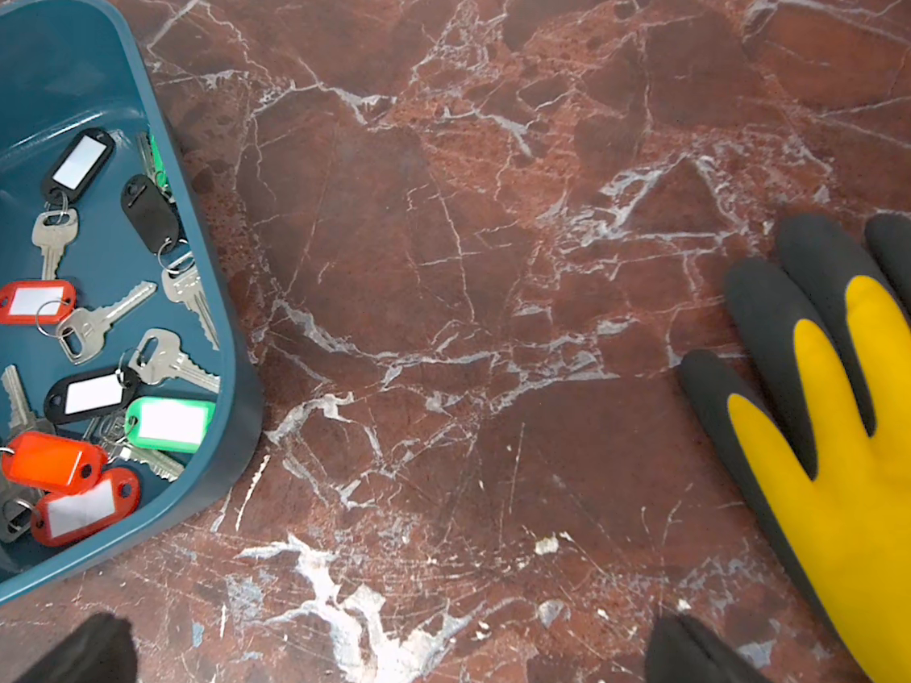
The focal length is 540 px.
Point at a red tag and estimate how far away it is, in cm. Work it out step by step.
Pixel: (70, 515)
Endpoints: (32, 530), (139, 485)
Size in the image = sqrt((139 - 32)^2 + (530 - 485)^2) = 116 px
Physical size ≈ 5.1 cm
Distance = focal length * physical size / size in the image = 540 * 5.1 / 116 = 23.7 cm
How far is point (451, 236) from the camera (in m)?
0.27
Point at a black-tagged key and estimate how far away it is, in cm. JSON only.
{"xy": [151, 213], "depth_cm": 28.5}
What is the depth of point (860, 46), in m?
0.27
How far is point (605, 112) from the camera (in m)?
0.28
